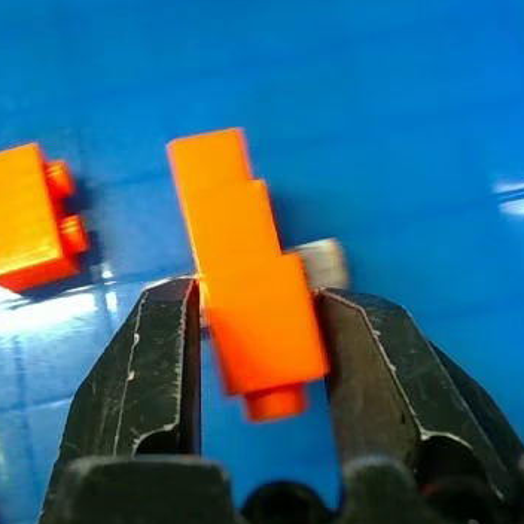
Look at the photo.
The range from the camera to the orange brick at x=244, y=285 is ten centimetres.
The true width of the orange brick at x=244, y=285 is two centimetres.
